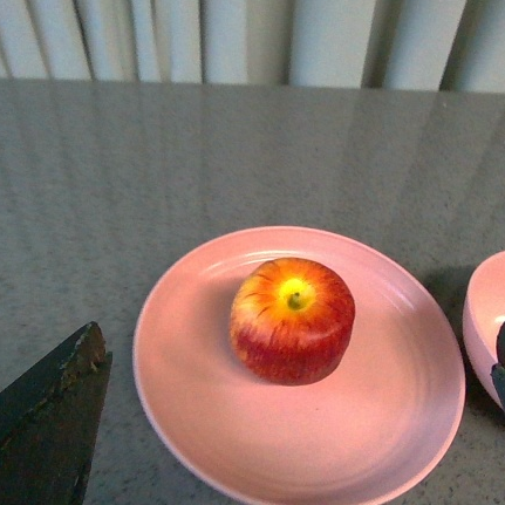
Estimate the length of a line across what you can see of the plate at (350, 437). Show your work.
Actual size ~ 19.0 cm
Edge pixels: (133, 362), (461, 367)
Size in pixels = sqrt((461 - 133)**2 + (367 - 362)**2) = 328 px
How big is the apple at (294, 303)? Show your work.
Actual size ~ 7.0 cm
Edge pixels: (278, 384), (303, 259)
Size in pixels = sqrt((303 - 278)**2 + (384 - 259)**2) = 127 px
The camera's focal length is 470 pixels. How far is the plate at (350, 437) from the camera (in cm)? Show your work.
Depth = focal length * actual size / size in pixels = 470 * 19.0 / 328 = 27.2 cm
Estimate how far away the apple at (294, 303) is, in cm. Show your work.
Depth = focal length * actual size / size in pixels = 470 * 7.0 / 127 = 25.9 cm
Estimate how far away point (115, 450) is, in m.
0.25
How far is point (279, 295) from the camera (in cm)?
25.3
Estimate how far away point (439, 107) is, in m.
0.61
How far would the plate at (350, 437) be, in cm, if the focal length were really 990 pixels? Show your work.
Depth = focal length * actual size / size in pixels = 990 * 19.0 / 328 = 57.3 cm
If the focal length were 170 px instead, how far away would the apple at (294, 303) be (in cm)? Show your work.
Depth = focal length * actual size / size in pixels = 170 * 7.0 / 127 = 9.4 cm
